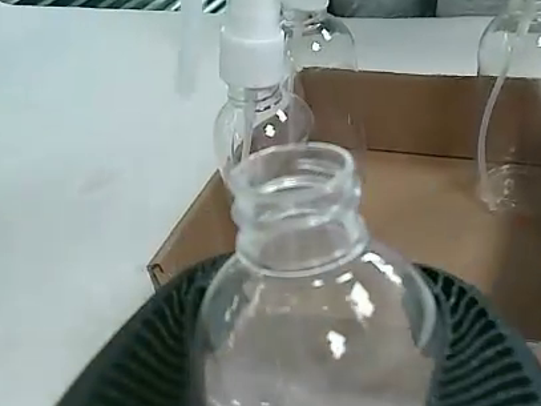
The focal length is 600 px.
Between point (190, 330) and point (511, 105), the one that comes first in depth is point (190, 330).
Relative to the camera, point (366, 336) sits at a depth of 0.11 m.
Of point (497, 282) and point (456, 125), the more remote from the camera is point (456, 125).
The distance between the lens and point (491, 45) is 0.26 m.
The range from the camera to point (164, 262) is 0.26 m.
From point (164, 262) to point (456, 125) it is 0.19 m.
